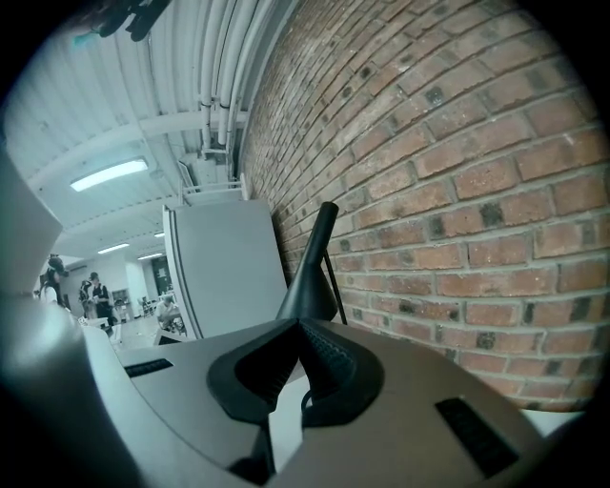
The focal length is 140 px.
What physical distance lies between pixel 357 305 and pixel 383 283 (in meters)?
0.134

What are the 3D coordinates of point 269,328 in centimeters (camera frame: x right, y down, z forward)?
(-2.4, 5.7, 8.9)

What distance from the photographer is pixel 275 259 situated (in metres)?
0.741

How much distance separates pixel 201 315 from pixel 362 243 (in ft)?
2.343

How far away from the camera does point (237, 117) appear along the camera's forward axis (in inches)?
44.91

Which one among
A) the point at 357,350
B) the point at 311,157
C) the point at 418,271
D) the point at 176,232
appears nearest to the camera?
the point at 357,350

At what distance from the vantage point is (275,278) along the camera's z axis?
724 millimetres

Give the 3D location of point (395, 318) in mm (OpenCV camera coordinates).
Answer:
(233, 190, 313)

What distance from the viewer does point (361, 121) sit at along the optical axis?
0.280 metres

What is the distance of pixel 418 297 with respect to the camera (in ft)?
0.846

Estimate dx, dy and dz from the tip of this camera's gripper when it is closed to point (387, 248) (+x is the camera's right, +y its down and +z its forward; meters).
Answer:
(0.202, -0.046, 0.207)

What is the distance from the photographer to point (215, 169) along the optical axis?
5.387 ft

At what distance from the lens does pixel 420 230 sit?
0.239 meters

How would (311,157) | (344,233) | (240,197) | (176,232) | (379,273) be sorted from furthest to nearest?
(240,197)
(176,232)
(311,157)
(344,233)
(379,273)

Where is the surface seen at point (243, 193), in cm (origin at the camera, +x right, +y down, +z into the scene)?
(-55.1, -46.3, 120.1)

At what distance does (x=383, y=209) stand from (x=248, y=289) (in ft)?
2.107

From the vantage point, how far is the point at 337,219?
43.8 cm

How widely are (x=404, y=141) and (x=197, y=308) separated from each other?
2.924ft

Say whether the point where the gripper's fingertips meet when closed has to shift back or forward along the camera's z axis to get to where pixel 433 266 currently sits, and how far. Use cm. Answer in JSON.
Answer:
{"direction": "forward", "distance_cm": 12.1}

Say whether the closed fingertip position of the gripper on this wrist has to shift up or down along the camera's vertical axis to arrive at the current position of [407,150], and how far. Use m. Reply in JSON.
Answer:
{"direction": "up", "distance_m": 0.243}

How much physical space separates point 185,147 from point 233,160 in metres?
0.709

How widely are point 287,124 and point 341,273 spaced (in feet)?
2.302

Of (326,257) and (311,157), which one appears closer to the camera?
(326,257)

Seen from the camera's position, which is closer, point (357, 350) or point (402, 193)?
point (357, 350)

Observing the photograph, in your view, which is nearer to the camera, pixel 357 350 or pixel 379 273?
pixel 357 350

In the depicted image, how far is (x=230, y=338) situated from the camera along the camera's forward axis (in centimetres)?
7.0

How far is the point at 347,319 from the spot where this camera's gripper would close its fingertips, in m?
0.456
